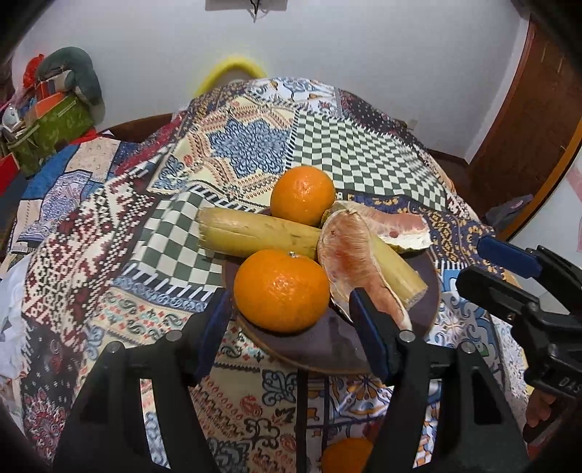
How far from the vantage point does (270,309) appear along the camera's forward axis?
0.399 feet

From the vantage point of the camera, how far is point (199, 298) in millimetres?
158

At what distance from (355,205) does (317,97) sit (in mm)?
303

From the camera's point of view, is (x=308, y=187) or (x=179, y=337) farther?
(x=308, y=187)

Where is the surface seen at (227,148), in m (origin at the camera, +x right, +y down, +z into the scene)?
(-0.087, -0.118, 0.280)

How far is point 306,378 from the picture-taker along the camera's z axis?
13.4 centimetres

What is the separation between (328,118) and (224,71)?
3.259 ft

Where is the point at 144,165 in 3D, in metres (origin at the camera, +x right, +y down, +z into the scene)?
(-0.177, -0.084, 0.219)

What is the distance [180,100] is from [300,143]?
3.828ft

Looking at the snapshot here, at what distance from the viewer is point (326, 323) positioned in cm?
15.8

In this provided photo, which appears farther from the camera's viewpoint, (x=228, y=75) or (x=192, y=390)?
(x=228, y=75)

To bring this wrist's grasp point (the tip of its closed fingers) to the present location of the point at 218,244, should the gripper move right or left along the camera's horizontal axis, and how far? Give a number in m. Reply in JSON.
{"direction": "left", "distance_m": 0.054}

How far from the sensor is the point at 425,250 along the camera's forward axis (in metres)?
0.20

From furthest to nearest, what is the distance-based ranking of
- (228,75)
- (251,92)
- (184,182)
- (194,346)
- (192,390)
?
(228,75), (251,92), (184,182), (192,390), (194,346)

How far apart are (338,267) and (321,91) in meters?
0.44

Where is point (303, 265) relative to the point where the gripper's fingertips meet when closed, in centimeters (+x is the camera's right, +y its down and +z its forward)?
(0.7, -1.6, 0.5)

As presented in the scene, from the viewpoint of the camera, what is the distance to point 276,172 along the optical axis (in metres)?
0.28

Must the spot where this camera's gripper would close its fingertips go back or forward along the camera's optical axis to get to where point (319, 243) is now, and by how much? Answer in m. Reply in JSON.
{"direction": "forward", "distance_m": 0.032}

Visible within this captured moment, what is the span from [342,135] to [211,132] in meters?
0.22

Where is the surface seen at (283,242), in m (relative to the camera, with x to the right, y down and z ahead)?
(-0.006, 0.006, 0.167)

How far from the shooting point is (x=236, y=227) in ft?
0.53

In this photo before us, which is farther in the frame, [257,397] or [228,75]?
[228,75]

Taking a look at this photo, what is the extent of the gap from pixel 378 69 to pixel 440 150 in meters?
1.02

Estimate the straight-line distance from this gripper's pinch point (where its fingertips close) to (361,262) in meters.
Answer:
0.05

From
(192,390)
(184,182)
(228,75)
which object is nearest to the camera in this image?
(192,390)

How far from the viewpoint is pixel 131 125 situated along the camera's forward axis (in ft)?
1.82

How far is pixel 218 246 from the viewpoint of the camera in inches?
6.30
